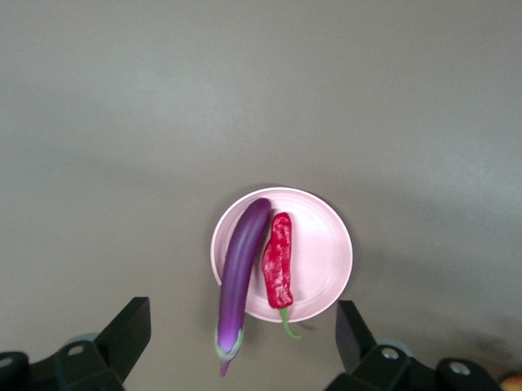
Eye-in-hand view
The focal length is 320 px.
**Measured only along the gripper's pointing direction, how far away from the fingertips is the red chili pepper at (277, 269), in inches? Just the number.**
10.2

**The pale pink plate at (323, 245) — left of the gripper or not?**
no

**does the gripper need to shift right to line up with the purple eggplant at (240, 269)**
no

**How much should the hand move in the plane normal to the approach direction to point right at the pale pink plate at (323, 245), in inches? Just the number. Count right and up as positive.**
3.8, -1.2

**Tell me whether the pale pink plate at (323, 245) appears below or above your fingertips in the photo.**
above

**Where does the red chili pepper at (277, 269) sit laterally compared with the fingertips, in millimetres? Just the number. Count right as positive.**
29

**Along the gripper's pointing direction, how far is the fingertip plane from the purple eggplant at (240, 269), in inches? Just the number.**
9.8

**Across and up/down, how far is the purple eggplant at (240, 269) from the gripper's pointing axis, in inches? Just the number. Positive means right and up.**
-0.8, -2.1

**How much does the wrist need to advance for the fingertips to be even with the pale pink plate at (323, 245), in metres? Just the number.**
0.291

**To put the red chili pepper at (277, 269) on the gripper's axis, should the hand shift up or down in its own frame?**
down

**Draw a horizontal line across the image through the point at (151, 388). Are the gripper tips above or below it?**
above

